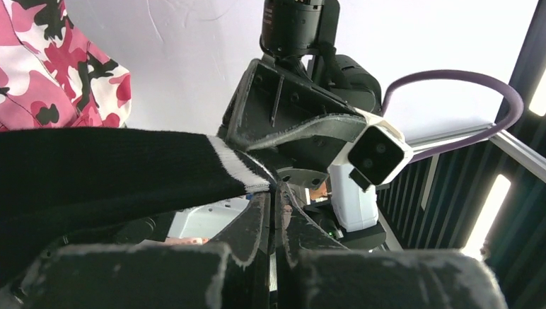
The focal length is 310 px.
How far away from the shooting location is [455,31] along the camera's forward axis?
66.2 centimetres

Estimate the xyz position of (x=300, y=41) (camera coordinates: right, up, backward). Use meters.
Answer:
(0.026, 0.104, -0.279)

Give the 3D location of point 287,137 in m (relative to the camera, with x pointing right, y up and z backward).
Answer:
(0.009, 0.011, -0.189)

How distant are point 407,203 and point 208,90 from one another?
3.496 metres

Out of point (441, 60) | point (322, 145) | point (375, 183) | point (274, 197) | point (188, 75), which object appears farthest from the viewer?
point (441, 60)

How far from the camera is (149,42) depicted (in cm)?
56.8

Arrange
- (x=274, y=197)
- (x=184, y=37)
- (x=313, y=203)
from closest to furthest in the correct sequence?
1. (x=274, y=197)
2. (x=313, y=203)
3. (x=184, y=37)

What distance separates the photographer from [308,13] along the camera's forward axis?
270mm

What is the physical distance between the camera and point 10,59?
32.8 cm

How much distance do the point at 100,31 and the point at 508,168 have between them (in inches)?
102.68

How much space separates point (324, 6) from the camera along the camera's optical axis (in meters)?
0.280

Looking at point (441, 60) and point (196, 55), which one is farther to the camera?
point (441, 60)

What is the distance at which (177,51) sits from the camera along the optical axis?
58.8 centimetres

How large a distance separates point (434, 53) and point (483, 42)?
120mm

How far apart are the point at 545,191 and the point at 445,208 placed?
1.047 metres

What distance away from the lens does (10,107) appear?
12.19 inches

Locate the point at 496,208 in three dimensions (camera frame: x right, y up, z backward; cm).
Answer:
(172.6, -42.0, -231.8)

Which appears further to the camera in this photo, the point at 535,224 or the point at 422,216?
the point at 422,216

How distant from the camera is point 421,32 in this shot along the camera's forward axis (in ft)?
2.135

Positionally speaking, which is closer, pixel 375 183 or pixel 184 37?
pixel 375 183

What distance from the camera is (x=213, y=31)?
1.886 feet

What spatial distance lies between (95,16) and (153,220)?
38.9 centimetres

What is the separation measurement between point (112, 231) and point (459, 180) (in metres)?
2.969
